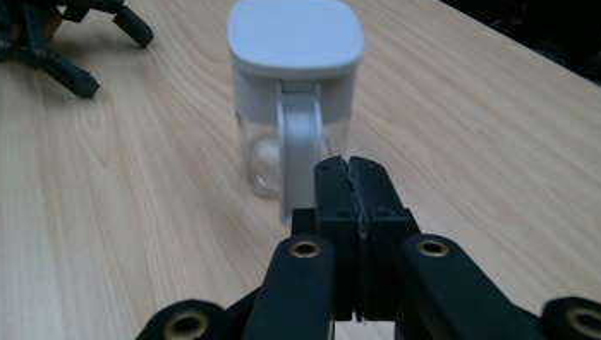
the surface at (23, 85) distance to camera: 13.8 in.
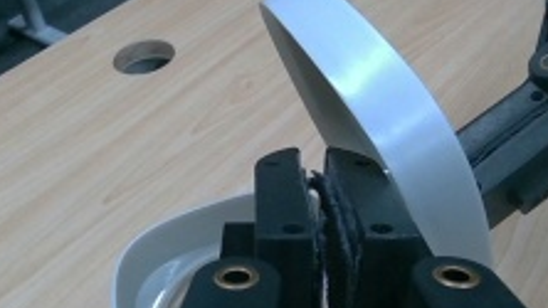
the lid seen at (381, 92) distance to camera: 4.1 in.
